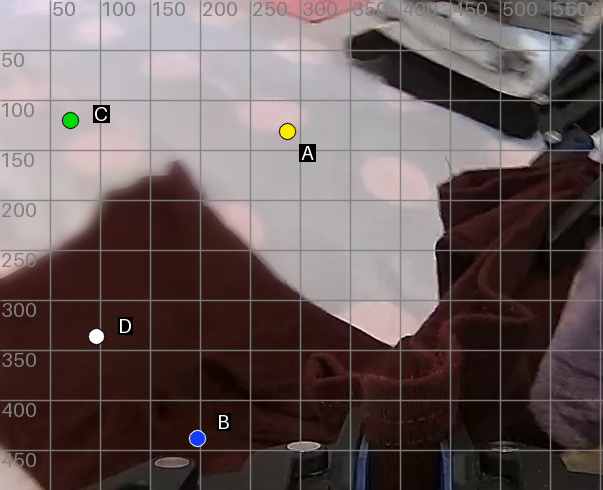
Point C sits 0.54 m from the camera.
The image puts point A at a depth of 0.58 m.
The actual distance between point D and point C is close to 0.27 m.
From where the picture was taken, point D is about 0.35 m away.
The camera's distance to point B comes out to 0.31 m.
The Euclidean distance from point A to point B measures 0.34 m.
